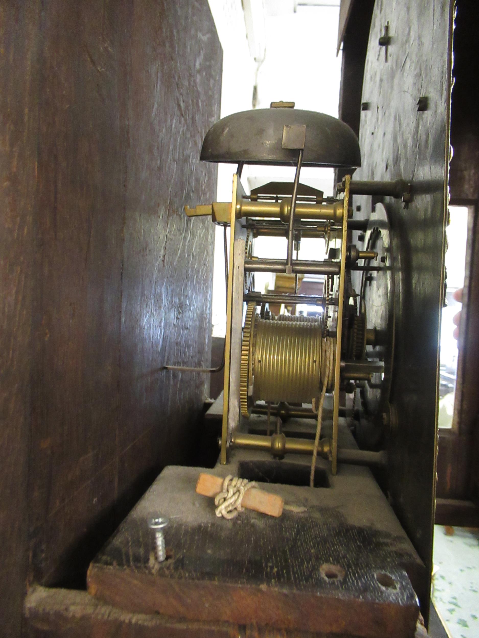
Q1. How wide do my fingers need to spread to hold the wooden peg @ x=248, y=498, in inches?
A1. Around 0.3 in.

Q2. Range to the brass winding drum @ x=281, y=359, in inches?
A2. Around 14.6 in.

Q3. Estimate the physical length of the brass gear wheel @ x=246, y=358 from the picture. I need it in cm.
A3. Around 6.5 cm.

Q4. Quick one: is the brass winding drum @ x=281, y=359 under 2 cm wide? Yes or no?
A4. No.

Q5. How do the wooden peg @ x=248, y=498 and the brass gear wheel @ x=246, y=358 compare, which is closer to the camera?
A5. The wooden peg.

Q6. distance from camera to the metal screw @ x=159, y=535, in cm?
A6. Around 27.0 cm.

